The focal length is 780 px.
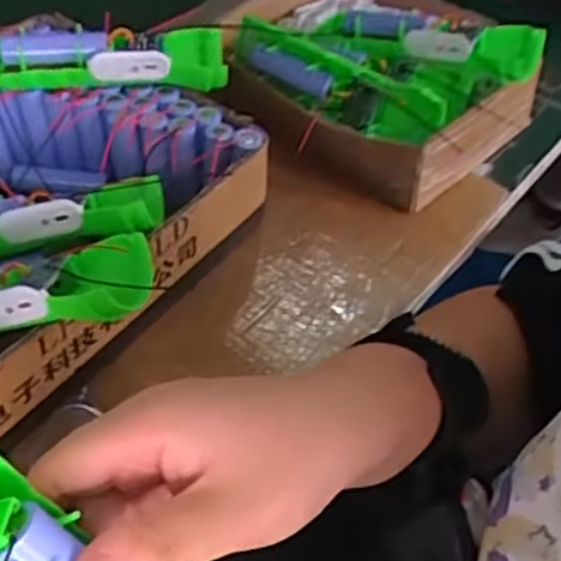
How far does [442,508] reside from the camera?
0.314 meters

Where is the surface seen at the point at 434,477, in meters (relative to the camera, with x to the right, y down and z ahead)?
(0.063, 0.080, 0.319)

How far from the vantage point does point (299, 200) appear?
0.546 meters

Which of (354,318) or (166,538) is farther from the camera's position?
(354,318)

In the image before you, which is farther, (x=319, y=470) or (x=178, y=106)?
(x=178, y=106)

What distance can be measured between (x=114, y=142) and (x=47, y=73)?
58 mm

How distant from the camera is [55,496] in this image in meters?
0.237

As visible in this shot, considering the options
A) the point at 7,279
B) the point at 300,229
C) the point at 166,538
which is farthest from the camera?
the point at 300,229

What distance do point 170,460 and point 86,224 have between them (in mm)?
221

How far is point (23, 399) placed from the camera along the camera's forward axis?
0.392 m

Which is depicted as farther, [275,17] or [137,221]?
[275,17]

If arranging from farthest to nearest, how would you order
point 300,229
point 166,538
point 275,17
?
point 275,17 → point 300,229 → point 166,538

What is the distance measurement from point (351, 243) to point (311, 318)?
7.2cm

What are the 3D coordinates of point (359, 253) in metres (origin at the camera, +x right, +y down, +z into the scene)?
(0.051, -0.018, 0.521)

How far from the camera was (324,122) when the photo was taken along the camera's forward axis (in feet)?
1.767

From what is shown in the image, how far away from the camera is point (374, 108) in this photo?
1.727ft

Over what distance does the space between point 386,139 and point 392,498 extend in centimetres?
28.1

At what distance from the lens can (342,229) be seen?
534 millimetres

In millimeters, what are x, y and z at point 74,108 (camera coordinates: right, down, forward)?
(-131, -109, 499)

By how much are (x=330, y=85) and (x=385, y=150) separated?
5.7 centimetres

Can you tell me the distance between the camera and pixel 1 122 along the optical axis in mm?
506

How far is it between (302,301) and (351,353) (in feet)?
0.573

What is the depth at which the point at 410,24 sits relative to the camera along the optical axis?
58.1 cm
